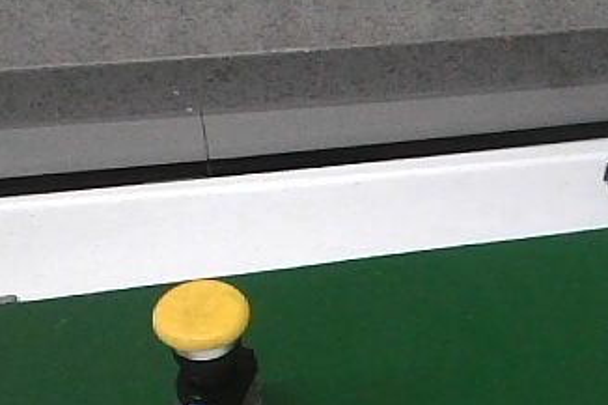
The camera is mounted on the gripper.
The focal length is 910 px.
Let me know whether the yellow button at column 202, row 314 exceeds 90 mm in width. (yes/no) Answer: No.
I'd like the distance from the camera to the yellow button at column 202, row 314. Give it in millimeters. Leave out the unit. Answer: 358
